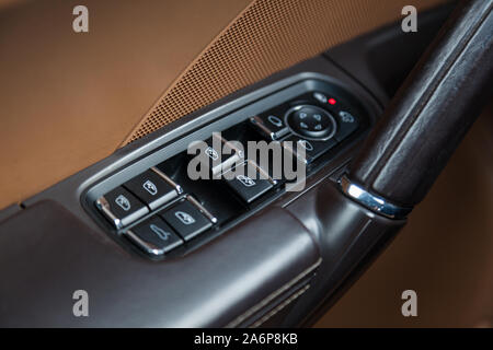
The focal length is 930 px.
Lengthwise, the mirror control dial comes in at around 26 mm.
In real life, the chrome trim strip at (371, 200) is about 34 mm long.
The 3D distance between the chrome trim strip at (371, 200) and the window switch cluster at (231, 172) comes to 67 mm.
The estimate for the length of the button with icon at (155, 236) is 26 mm.
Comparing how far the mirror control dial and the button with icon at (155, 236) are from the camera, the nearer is the button with icon.
